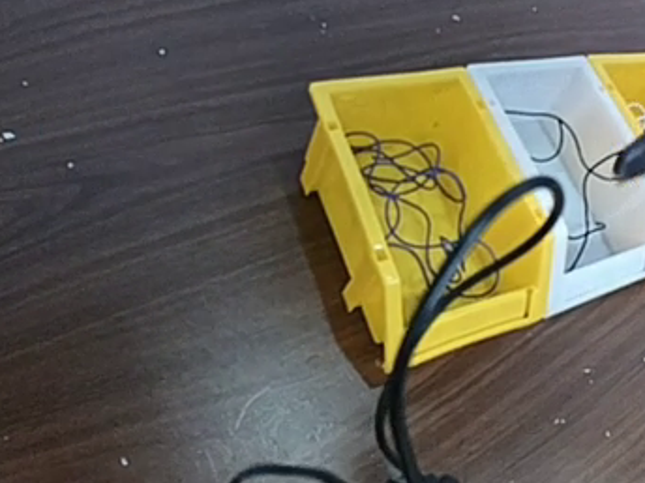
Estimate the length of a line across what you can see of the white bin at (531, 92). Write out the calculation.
Real span: about 18.2 cm
Opposite edges: (545, 61), (619, 287)
Span in pixels = sqrt((619 - 545)^2 + (287 - 61)^2) = 238 px
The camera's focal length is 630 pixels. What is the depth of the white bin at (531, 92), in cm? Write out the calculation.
Depth = focal length * real span / span in pixels = 630 * 18.2 / 238 = 48.2 cm
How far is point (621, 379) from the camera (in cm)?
44.2
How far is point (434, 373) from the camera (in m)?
0.40
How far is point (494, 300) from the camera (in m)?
0.39
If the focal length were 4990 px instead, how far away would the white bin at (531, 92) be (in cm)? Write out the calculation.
Depth = focal length * real span / span in pixels = 4990 * 18.2 / 238 = 381.6 cm
